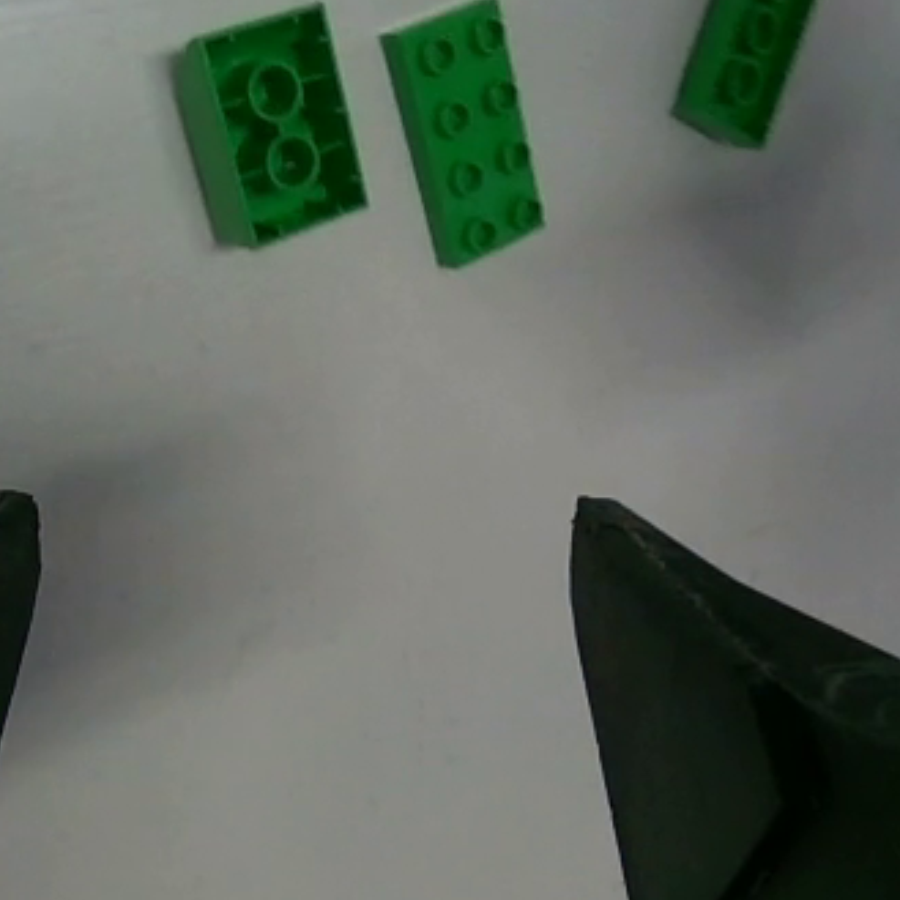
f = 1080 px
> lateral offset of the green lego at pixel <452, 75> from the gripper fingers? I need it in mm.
33 right
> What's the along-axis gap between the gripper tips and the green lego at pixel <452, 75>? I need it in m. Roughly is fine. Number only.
0.15
